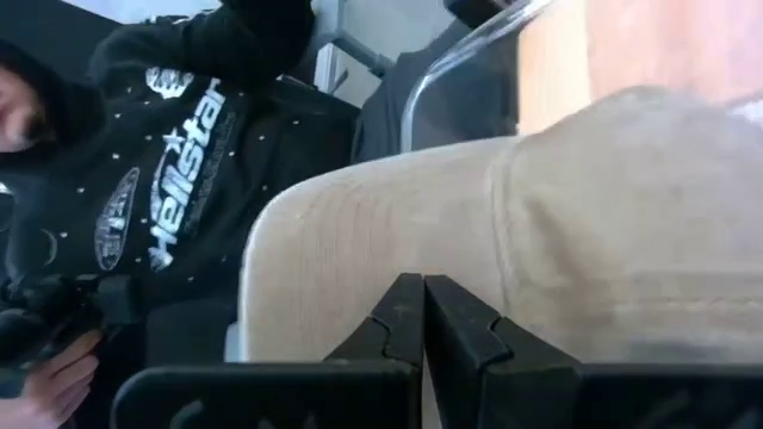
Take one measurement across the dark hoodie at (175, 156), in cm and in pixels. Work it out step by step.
True size ≈ 49.6 cm
Opposite edges: (150, 23), (201, 295)
Apparent size = √((201 - 150)² + (295 - 23)²) = 277 px
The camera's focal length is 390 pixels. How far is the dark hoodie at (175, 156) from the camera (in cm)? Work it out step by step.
Depth = focal length × true size / apparent size = 390 × 49.6 / 277 = 69.8 cm
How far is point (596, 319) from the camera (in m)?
0.129
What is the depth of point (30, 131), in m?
0.575
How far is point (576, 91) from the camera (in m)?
0.228
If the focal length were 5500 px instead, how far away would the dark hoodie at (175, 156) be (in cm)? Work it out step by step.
Depth = focal length × true size / apparent size = 5500 × 49.6 / 277 = 984.8 cm
